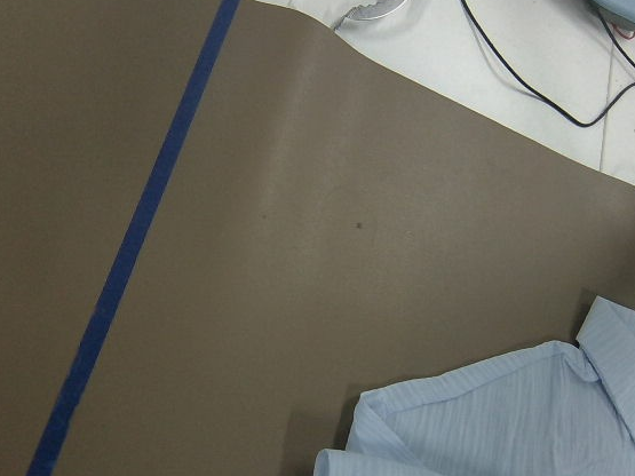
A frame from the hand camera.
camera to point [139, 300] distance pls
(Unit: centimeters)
27.5 cm.
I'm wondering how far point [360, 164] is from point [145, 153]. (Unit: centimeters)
13.1 cm.
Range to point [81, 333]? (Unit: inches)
10.4 in.
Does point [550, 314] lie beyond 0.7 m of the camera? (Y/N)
N.
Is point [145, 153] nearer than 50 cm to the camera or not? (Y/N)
Y.
